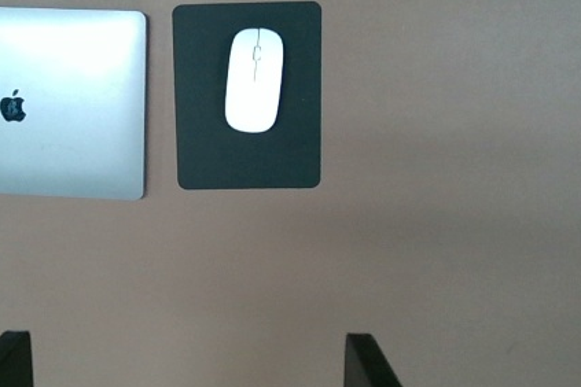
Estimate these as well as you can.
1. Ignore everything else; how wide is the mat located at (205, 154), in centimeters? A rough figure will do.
That'd be about 16cm.
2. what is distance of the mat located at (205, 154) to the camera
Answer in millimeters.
Roughly 612mm.
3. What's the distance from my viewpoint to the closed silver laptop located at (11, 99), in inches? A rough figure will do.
It's 24in away.
